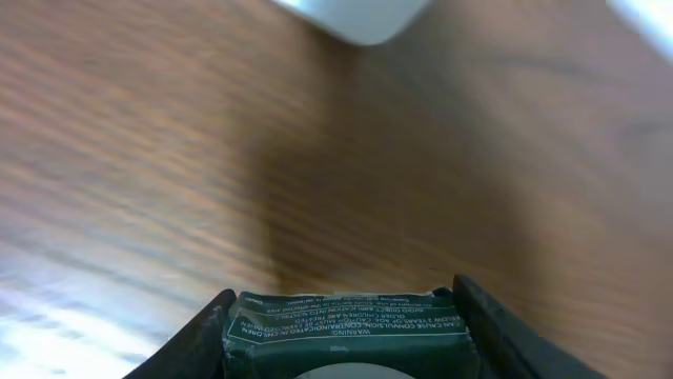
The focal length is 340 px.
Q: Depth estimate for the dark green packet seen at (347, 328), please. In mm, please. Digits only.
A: 74
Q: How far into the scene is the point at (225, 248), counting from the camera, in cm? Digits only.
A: 15.2
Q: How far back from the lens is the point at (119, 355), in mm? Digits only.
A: 137
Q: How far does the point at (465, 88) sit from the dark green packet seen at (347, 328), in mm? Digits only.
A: 169
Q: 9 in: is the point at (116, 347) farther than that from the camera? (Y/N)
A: N.
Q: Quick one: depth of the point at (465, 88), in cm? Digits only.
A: 19.8
